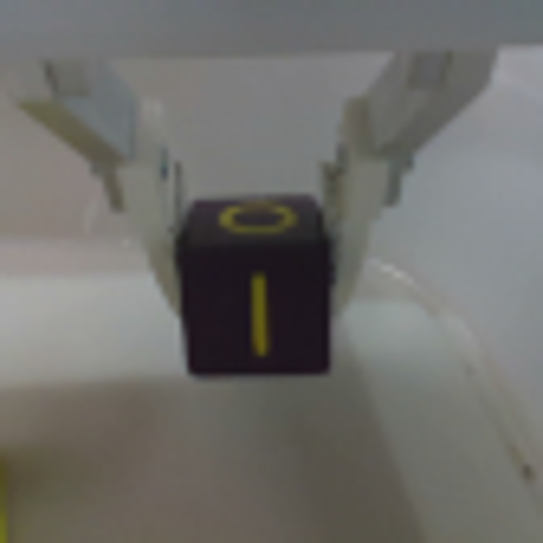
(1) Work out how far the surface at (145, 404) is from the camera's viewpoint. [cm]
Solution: ~20.8cm
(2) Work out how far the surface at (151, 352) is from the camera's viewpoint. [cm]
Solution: ~22.3cm
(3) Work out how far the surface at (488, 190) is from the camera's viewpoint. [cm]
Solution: ~24.9cm
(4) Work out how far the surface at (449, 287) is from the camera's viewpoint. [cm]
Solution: ~26.8cm
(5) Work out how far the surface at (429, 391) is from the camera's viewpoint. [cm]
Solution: ~23.6cm
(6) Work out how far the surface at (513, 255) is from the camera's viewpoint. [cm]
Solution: ~25.4cm
